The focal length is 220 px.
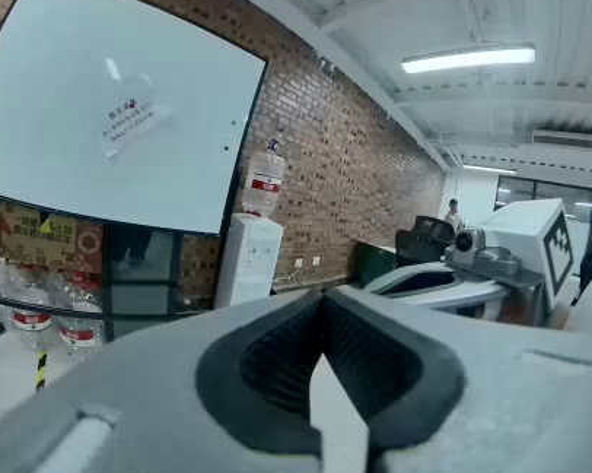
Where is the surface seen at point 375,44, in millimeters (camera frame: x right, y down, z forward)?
(837, -2082, 1728)

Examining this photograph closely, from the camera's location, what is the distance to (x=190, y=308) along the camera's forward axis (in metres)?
1.67

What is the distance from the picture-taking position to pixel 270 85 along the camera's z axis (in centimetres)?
149.8

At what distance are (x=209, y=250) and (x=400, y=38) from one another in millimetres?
2707

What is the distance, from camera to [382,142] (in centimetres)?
268.5

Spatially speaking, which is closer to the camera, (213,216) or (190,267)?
(213,216)

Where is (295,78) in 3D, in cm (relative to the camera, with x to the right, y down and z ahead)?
(-4.0, -135.8, 159.6)

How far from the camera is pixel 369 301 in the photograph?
96 mm

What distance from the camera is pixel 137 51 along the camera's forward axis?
0.57 meters

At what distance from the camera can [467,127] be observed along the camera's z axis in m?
2.88

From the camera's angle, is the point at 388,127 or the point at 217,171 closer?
the point at 217,171

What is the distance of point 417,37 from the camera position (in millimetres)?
1403

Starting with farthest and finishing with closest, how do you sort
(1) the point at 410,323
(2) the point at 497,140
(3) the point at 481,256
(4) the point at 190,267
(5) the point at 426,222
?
(2) the point at 497,140, (4) the point at 190,267, (5) the point at 426,222, (3) the point at 481,256, (1) the point at 410,323

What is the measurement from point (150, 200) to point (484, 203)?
19.636 feet

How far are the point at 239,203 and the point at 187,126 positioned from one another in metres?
0.83

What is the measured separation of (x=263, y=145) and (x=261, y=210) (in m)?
0.57

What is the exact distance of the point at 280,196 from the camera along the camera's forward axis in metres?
1.92

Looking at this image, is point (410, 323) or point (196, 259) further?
point (196, 259)

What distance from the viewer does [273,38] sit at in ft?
4.40

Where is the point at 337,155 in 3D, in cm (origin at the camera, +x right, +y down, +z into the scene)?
(43.8, -86.0, 220.6)

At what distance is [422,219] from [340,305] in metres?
1.54

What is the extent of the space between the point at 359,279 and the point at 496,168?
14.100 feet

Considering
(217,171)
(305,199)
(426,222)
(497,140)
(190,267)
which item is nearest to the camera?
(217,171)
